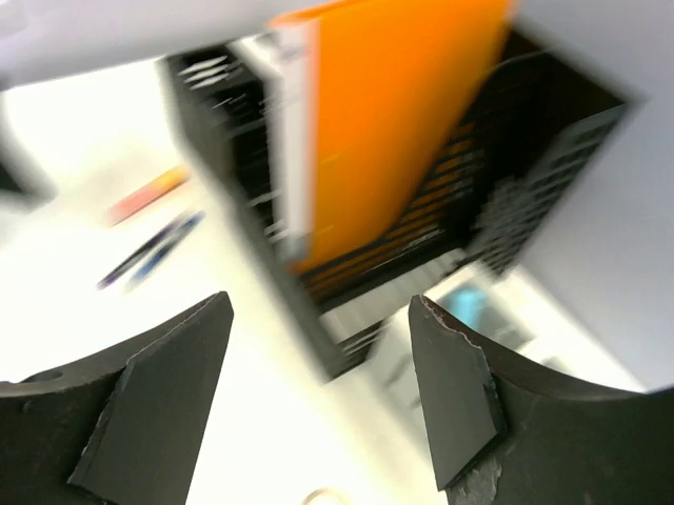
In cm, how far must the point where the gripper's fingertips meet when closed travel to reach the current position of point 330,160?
21.2

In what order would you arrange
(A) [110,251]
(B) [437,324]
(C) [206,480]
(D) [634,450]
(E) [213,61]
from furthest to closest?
1. (E) [213,61]
2. (A) [110,251]
3. (C) [206,480]
4. (B) [437,324]
5. (D) [634,450]

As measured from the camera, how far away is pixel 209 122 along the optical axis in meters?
0.479

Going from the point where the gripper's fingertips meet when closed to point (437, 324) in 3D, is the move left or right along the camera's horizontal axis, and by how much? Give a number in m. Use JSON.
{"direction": "right", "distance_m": 0.034}

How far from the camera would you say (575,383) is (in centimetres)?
7.4

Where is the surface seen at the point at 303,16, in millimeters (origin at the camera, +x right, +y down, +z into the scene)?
(-20, -146, 246)

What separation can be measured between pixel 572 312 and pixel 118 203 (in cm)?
60.7

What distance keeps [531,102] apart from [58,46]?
75.4cm

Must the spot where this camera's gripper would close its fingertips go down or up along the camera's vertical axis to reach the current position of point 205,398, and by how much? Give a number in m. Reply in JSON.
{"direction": "down", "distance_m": 0.026}

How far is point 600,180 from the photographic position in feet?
1.421

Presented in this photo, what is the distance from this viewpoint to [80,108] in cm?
65.4

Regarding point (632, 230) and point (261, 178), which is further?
point (261, 178)

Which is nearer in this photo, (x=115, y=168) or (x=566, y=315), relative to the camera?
(x=566, y=315)

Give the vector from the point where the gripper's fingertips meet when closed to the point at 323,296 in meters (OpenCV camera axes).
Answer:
(-0.009, 0.027, 0.327)

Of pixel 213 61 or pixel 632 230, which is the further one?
pixel 213 61

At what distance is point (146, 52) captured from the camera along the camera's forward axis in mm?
776

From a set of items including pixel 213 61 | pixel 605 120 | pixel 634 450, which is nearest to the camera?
pixel 634 450

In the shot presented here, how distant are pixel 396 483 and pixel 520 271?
1.043ft

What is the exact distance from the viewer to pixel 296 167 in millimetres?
324

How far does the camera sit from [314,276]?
1.415 ft

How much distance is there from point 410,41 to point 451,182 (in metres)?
0.165

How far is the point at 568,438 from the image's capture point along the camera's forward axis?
0.051m

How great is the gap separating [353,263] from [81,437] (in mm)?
396

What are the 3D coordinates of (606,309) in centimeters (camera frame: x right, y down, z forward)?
(31.4, 6.0, 47.8)

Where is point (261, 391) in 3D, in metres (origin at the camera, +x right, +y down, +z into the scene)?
(-0.078, 0.137, 0.424)

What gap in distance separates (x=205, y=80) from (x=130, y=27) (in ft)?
0.998

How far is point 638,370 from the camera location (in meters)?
0.470
